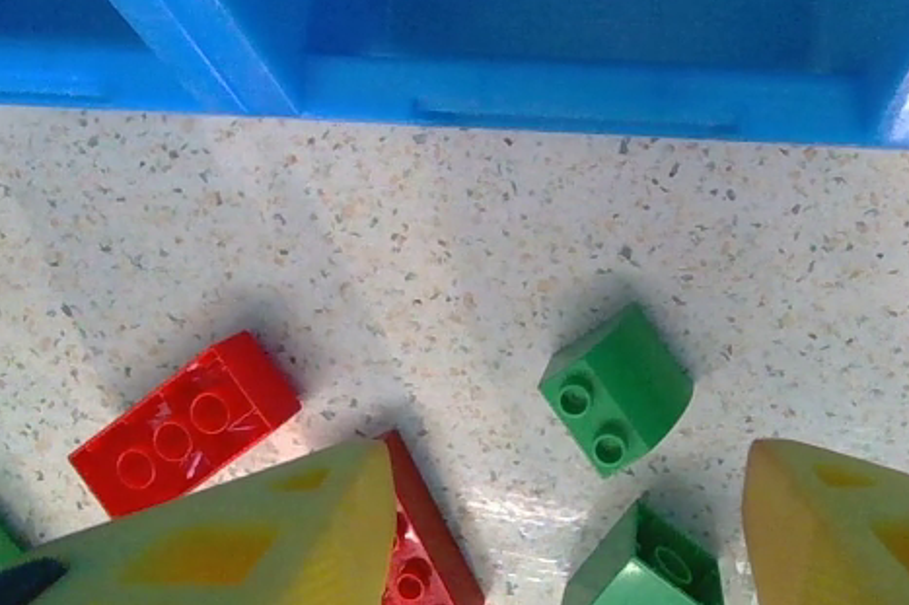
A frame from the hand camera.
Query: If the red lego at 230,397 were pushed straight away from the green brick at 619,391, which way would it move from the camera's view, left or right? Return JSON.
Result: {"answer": "left"}
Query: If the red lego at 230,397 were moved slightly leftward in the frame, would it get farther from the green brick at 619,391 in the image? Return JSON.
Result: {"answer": "yes"}
